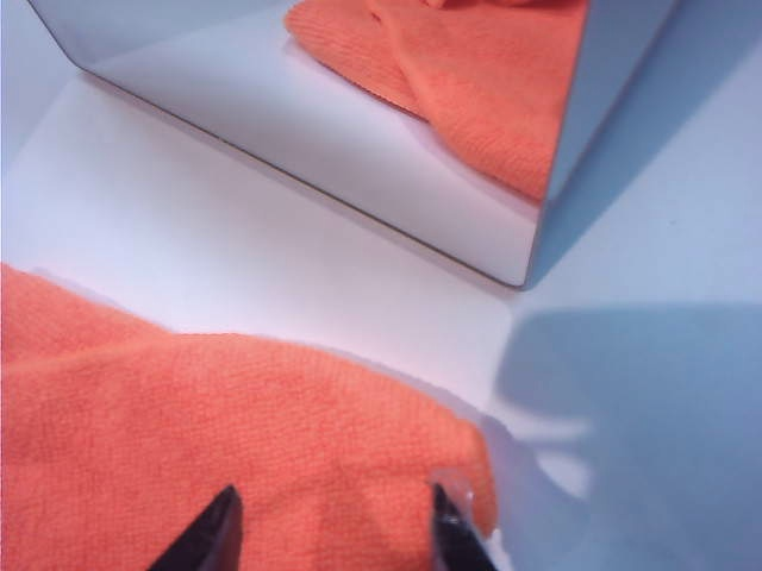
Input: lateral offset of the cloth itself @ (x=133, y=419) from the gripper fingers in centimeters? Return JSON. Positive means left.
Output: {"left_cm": 6.3}
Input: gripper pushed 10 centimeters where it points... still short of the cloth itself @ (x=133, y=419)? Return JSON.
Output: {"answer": false}
